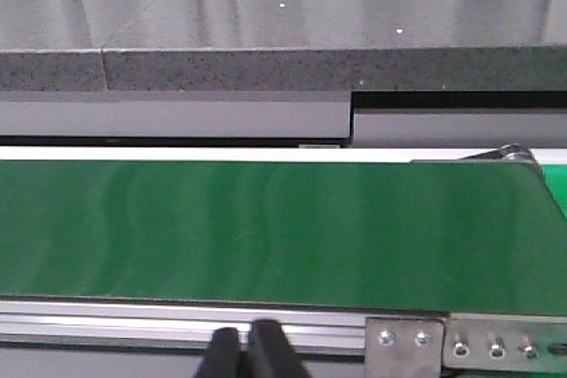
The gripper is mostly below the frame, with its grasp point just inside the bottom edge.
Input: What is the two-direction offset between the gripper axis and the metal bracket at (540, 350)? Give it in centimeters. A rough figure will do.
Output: To center the metal bracket at (540, 350) on the tool axis, the gripper moves 12 centimeters right and 8 centimeters down.
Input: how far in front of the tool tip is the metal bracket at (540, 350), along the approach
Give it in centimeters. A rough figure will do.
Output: The remaining forward travel before the fingers are even with the metal bracket at (540, 350) is 13 centimeters.
